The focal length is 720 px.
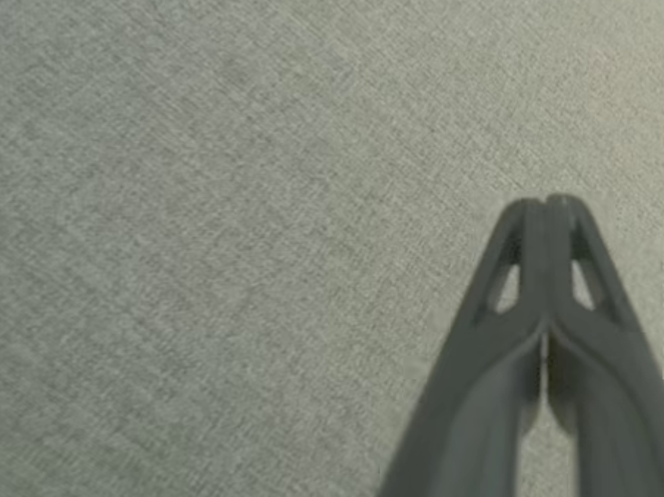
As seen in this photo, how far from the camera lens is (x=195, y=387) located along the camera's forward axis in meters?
0.169

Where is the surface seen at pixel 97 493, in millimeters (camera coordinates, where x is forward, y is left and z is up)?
(156, 43, -47)

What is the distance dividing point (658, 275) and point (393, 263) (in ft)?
0.391

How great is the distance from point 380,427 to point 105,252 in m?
0.075

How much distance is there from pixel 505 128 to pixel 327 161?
0.077 meters

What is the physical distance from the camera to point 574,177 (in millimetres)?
254

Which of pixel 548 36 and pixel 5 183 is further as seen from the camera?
pixel 548 36

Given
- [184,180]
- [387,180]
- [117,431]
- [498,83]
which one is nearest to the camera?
[117,431]

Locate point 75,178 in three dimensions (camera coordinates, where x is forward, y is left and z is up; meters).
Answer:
(0.172, 0.054, 0.016)

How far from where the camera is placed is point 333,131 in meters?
0.209

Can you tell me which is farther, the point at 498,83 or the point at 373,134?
the point at 498,83

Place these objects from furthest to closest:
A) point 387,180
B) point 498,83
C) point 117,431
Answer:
point 498,83, point 387,180, point 117,431

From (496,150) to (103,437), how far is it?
0.145m

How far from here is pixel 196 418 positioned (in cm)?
16.7

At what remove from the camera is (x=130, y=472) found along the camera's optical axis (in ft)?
0.523

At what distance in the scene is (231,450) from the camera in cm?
16.8

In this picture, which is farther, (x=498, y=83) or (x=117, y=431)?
(x=498, y=83)

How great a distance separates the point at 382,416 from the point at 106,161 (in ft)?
0.289

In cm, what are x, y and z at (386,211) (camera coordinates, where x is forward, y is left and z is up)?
(20.7, -1.6, 1.1)

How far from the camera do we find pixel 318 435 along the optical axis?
0.176 meters

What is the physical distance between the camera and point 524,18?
284 mm

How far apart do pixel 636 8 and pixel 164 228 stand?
30.4cm

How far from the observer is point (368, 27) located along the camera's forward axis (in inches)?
9.16
